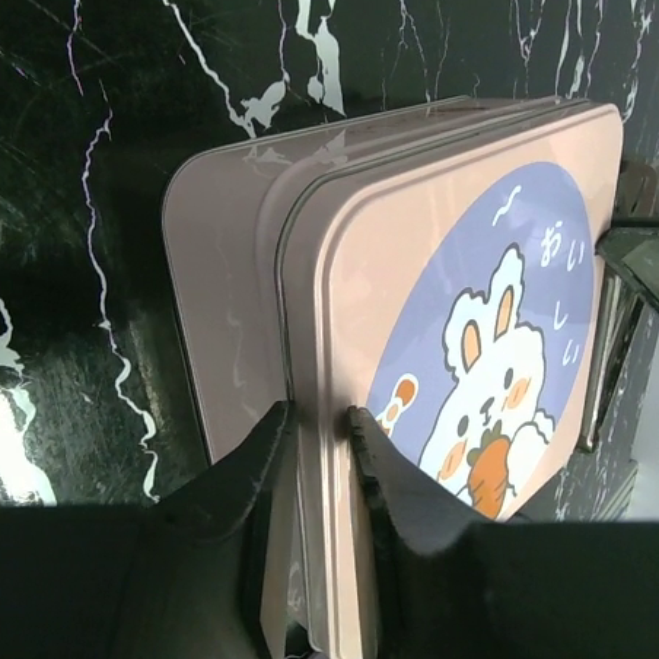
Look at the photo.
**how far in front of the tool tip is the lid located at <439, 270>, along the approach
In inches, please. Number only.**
1.5

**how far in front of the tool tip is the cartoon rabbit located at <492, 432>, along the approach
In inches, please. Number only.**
1.3

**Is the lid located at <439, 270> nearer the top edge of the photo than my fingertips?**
yes

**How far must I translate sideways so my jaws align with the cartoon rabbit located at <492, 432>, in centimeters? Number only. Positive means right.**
6.4

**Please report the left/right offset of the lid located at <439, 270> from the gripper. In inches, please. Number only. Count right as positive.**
1.3

